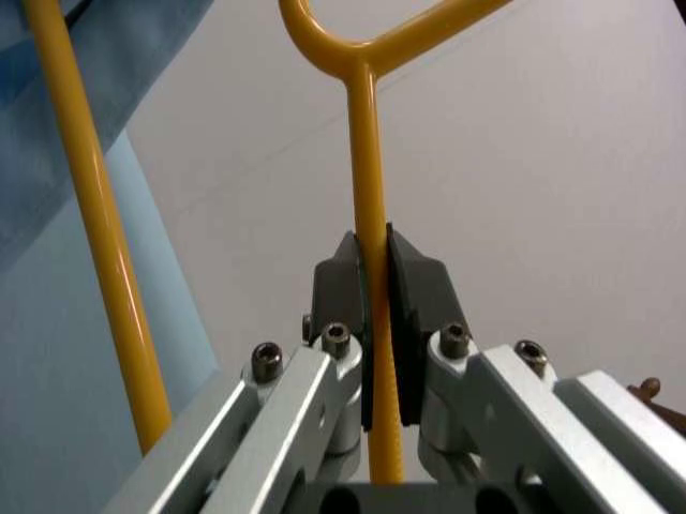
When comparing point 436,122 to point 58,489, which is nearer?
point 58,489

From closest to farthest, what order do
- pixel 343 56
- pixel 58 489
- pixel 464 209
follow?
pixel 343 56, pixel 58 489, pixel 464 209

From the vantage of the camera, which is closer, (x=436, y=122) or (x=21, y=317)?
(x=21, y=317)

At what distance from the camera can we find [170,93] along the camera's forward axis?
0.632 m

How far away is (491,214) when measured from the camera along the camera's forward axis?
2.377 feet

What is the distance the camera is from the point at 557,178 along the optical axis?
0.752 metres

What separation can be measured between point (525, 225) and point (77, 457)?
33.47 inches

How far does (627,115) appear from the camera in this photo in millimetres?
782

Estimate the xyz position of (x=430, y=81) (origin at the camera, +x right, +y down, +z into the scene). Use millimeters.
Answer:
(191, -281, 732)

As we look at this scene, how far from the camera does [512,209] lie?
73.3 centimetres

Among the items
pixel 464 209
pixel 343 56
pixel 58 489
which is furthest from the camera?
pixel 464 209

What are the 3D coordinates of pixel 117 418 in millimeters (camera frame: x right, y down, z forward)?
(-331, 177, 514)

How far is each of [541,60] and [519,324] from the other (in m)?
0.447

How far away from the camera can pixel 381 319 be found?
0.123 m

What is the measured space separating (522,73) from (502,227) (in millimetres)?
269

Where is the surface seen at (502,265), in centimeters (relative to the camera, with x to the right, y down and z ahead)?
(33.6, 0.8, 71.7)

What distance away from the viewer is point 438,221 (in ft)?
2.299

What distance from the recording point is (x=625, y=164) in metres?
0.771

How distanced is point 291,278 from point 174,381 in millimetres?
225

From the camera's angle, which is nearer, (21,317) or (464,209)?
(21,317)

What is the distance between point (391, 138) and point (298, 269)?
0.275m

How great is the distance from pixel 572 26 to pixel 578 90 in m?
0.117

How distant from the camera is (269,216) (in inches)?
25.18
